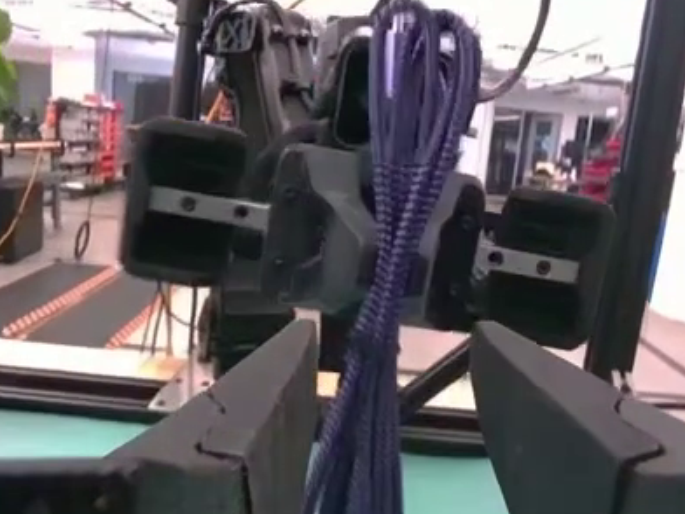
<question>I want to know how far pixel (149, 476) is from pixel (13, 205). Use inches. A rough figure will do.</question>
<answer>Just about 181 in.</answer>
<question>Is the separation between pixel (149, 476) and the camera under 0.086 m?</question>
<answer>Yep.</answer>
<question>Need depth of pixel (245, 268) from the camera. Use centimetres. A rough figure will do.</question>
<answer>It's 23 cm away.</answer>
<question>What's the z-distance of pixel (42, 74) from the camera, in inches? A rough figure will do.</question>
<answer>I'd say 194 in.</answer>
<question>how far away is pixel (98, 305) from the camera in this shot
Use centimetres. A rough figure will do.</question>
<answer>Roughly 327 cm.</answer>
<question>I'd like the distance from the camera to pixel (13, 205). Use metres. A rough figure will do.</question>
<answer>3.99 m.</answer>
